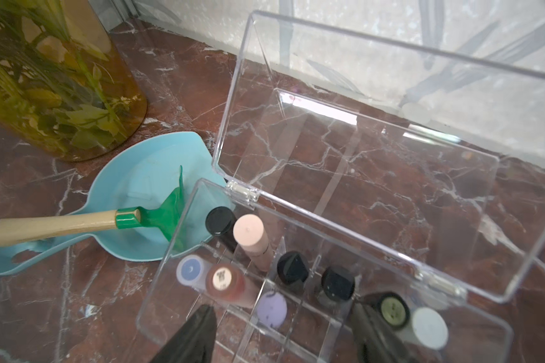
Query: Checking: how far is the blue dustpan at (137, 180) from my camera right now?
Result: around 10.2 inches
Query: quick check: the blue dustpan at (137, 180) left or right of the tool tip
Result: left
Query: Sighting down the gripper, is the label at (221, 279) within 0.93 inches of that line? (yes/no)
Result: no
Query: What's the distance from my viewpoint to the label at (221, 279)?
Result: around 4.7 inches
